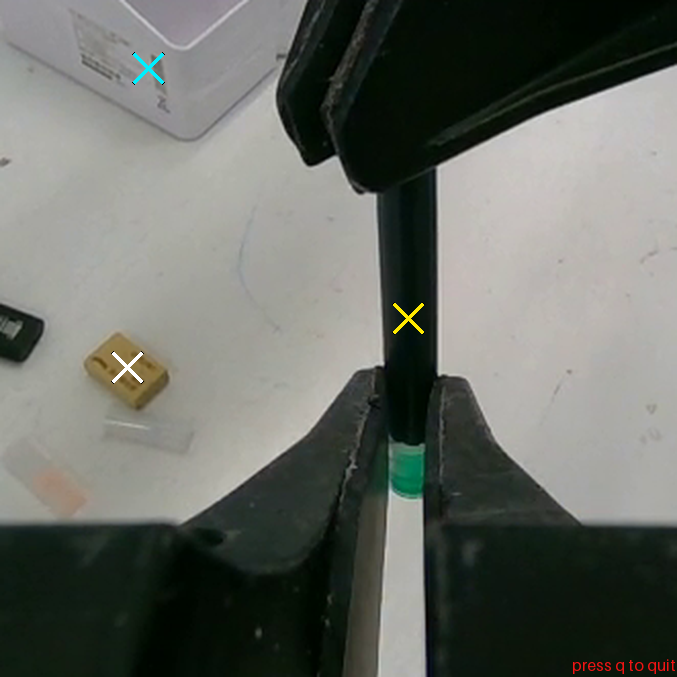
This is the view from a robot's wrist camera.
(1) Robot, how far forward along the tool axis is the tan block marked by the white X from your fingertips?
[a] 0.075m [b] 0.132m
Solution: b
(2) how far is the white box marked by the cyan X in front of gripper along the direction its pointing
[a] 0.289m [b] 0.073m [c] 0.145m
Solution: a
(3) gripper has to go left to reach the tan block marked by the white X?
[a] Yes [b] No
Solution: a
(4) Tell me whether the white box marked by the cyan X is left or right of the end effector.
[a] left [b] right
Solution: a
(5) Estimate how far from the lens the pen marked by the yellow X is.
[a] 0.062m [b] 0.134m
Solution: b
